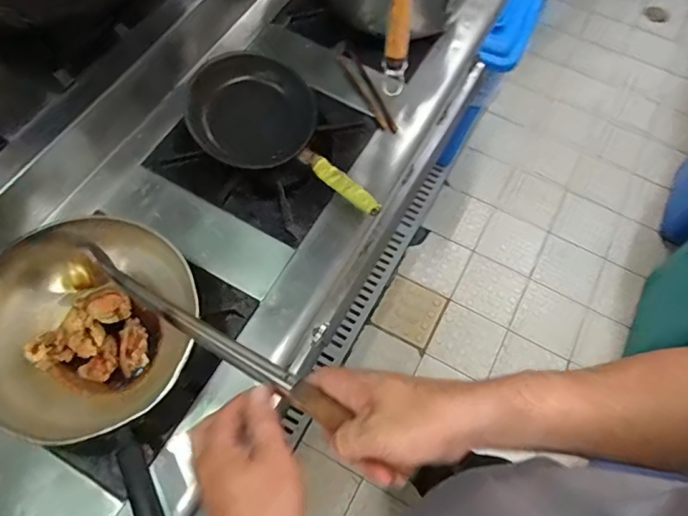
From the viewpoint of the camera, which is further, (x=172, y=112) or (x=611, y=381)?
(x=172, y=112)

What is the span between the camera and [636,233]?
1736 mm

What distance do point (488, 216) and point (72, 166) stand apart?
4.563 feet

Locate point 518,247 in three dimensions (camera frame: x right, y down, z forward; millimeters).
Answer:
(623, -39, 1742)

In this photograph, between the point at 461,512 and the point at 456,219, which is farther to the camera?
the point at 456,219

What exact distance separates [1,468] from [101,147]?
49.5cm

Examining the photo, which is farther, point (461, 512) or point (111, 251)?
point (111, 251)

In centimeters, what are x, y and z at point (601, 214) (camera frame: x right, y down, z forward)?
(93.4, -16.0, 177.7)

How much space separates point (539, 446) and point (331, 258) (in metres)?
0.479

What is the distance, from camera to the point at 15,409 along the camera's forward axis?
578 mm

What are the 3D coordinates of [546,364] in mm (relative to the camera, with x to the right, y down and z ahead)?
(653, 342, 1575)

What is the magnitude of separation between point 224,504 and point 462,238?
4.901 ft

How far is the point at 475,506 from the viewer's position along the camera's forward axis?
1.148ft

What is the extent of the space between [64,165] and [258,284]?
371 millimetres

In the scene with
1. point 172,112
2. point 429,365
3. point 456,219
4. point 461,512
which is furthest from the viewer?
point 456,219

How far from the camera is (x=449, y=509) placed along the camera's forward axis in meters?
0.365

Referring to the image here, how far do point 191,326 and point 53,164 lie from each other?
0.476 meters

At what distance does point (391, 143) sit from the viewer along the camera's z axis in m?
0.900

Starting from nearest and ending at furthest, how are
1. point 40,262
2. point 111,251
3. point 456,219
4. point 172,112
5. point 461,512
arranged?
point 461,512 → point 40,262 → point 111,251 → point 172,112 → point 456,219

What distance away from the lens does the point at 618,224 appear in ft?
5.739

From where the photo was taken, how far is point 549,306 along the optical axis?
1.639 m

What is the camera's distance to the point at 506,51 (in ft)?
4.532

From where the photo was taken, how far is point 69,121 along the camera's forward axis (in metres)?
0.775
